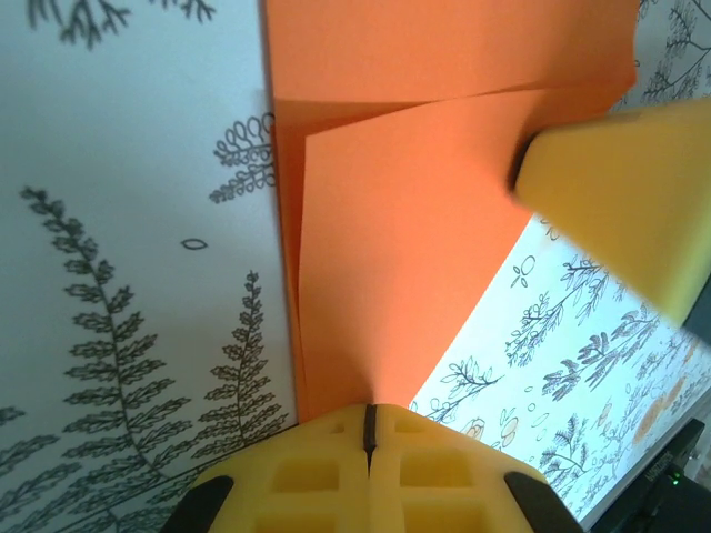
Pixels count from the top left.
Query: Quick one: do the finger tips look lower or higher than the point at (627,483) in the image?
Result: higher
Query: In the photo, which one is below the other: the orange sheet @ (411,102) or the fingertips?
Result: the fingertips
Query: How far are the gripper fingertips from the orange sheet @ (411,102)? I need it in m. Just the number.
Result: 0.066
